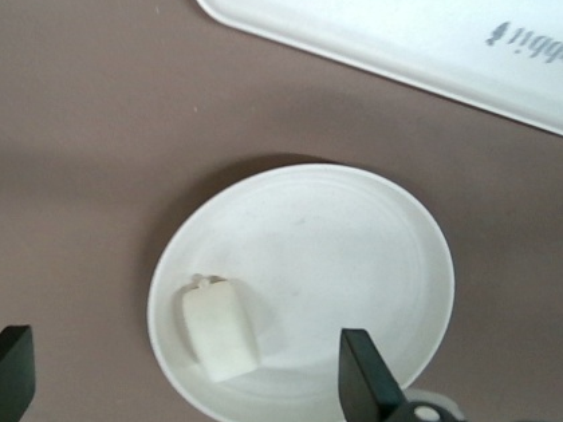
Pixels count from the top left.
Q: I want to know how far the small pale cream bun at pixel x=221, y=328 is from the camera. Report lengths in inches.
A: Approximately 12 inches.
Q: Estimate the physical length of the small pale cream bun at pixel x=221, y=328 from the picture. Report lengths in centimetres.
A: Estimated 6 centimetres.
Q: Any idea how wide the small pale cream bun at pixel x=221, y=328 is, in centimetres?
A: 4 centimetres wide.
